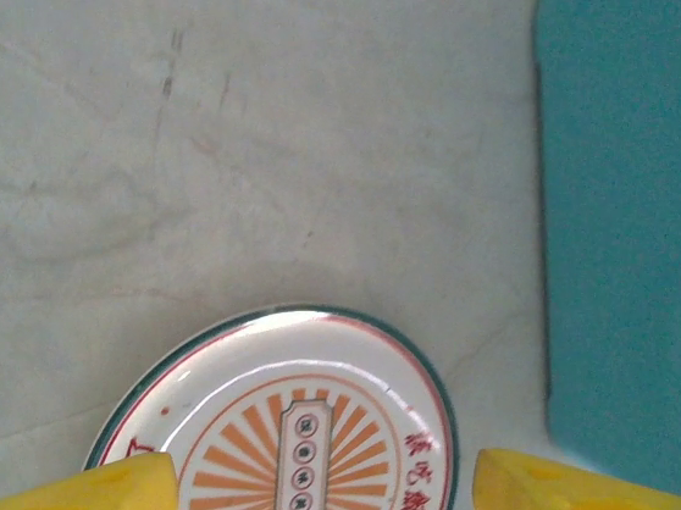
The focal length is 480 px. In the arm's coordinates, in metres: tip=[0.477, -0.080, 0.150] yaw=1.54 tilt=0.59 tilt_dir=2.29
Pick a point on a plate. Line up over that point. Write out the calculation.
Plate: pixel (304, 421)
Going straight down, the gripper lands at: (199, 364)
Offset right in the picture: about 0.050 m
Offset up in the picture: about -0.033 m
Picture right, in the arm's axes = (cos(yaw), sin(yaw)) = (cos(1.54), sin(1.54)) = (0.031, 1.000)
Picture up, in the arm's axes = (-sin(yaw), cos(yaw)) = (-1.000, 0.031)
Move = offset right * picture right + offset up * picture up = 0.050 * (0.031, 1.000) + (-0.033) * (-1.000, 0.031) = (0.035, 0.049) m
Goal = tip + move = (0.477, -0.080) + (0.035, 0.049) = (0.512, -0.031) m
Distance to move = sqrt(0.035^2 + 0.049^2) = 0.060 m
Lined up before the move (within 0.02 m)? 0.060 >= 0.02, so no
